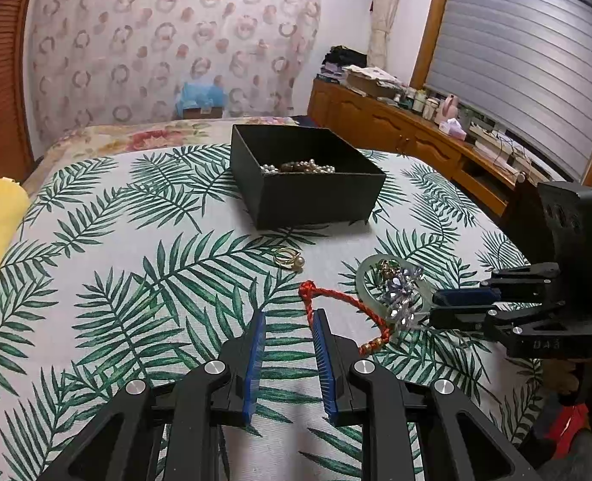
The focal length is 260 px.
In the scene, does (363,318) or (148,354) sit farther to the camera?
(363,318)

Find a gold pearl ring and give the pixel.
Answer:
[288,256]

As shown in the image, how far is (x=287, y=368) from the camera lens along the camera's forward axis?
0.144 meters

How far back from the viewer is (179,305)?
0.160 meters

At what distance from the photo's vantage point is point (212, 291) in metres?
0.175

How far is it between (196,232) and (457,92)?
6.635 ft

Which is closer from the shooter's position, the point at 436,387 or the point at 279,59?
the point at 436,387

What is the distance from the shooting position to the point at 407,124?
54.51 inches

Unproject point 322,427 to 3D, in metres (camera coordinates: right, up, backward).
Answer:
(0.016, -0.103, -0.118)

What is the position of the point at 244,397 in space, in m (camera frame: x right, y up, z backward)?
(-0.015, -0.046, -0.066)

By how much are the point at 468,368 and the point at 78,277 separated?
1.043 feet

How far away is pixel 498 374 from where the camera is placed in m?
0.156

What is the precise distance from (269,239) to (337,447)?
17.0 centimetres

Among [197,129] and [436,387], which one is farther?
[197,129]

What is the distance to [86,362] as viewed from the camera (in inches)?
4.31

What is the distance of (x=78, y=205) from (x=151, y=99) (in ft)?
6.290

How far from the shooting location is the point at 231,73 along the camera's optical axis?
173.7cm

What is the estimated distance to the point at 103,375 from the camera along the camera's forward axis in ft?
0.356
